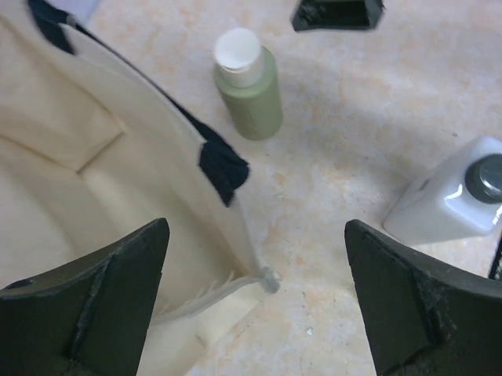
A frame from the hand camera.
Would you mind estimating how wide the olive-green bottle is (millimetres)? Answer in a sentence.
I'd put it at 65 mm.
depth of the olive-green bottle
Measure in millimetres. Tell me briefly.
300 mm or so.
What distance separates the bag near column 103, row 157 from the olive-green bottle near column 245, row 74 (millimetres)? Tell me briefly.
~283 mm
